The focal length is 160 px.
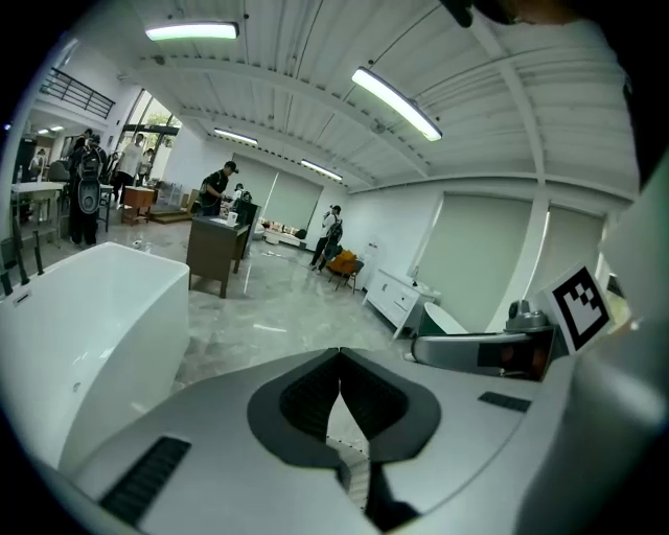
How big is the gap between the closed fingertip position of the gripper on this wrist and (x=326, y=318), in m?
1.985

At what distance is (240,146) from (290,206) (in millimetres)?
2589

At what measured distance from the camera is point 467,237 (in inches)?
81.74

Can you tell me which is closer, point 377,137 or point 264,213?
point 377,137

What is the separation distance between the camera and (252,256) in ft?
10.134

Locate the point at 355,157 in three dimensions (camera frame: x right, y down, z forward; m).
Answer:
(0.410, -2.666, 3.272)

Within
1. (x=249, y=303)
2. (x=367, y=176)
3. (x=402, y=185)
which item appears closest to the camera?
(x=249, y=303)

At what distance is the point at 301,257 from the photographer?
4786 millimetres

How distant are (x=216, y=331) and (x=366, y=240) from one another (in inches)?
150.48

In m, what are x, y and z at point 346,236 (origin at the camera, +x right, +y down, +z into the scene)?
(0.267, -1.103, 5.206)

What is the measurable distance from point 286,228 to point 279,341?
4529 mm

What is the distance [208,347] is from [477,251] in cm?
329.0

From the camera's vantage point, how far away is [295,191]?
4773mm

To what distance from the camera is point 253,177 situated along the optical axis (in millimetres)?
4297

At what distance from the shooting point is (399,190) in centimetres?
348.0

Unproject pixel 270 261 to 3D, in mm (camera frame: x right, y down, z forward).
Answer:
(-1482, -170, 3267)

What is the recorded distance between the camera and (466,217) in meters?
2.128

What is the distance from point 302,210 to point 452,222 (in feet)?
14.217

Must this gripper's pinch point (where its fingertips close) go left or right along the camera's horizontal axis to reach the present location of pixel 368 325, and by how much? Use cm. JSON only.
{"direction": "right", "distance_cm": 43.3}

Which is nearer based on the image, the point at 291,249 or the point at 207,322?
the point at 207,322

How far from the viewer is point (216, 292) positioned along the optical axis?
4.987ft

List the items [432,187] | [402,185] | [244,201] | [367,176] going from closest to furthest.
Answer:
1. [244,201]
2. [432,187]
3. [402,185]
4. [367,176]

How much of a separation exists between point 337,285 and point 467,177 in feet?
10.802

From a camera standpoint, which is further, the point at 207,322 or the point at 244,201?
the point at 244,201

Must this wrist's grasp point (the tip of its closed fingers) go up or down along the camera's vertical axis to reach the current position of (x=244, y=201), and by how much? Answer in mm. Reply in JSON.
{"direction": "up", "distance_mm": 1240}

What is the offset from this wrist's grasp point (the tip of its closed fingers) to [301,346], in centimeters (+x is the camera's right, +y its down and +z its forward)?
(-34.6, 65.0, 123.2)

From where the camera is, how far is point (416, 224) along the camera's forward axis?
2902 millimetres
